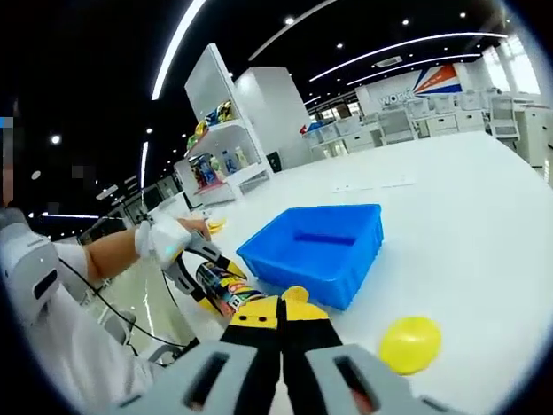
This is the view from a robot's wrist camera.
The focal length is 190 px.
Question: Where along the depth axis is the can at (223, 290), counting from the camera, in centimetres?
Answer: About 25.9 centimetres from the camera.

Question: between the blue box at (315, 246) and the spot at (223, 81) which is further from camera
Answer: The spot at (223, 81) is more distant.

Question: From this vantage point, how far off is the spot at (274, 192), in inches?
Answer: About 38.8 inches from the camera.

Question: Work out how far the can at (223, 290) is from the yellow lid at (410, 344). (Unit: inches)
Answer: 10.3 inches or so.

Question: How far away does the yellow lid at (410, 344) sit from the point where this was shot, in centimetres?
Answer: That's 11.4 centimetres.

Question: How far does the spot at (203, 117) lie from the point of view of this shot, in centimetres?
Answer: Close to 160.1 centimetres.

